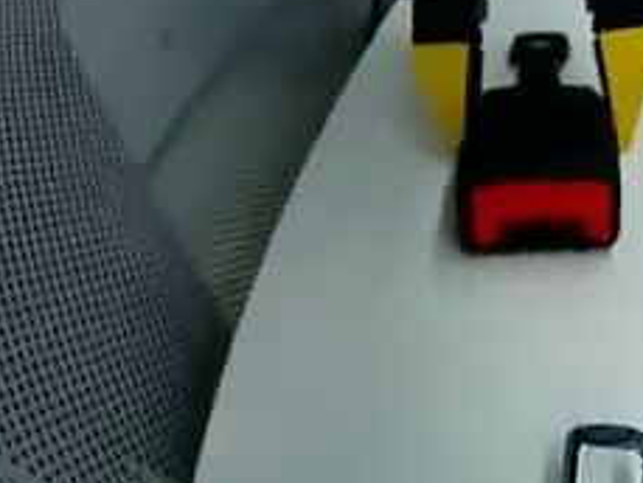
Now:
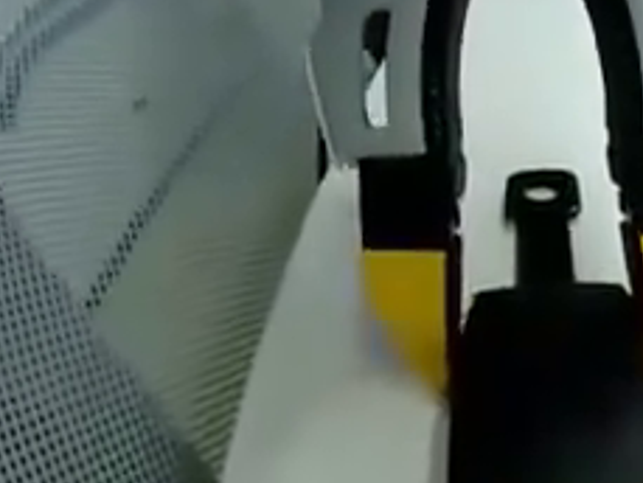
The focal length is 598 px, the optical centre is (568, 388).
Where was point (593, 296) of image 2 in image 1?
[573, 93]
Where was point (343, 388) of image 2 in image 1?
[380, 158]
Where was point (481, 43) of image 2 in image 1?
out of view
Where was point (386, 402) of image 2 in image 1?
[412, 165]
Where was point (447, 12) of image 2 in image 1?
out of view
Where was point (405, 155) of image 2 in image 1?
out of view
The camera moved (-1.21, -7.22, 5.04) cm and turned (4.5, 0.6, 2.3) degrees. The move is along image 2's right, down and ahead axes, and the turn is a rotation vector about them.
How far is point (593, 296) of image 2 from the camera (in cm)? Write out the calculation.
Match in image 1: (573, 93)
Lens distortion: too large to triangulate
Depth by eye: about 16.4 cm
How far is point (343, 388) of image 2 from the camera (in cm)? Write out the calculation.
Match in image 1: (380, 158)
Lens distortion: too large to triangulate
Depth by eye: about 17.6 cm
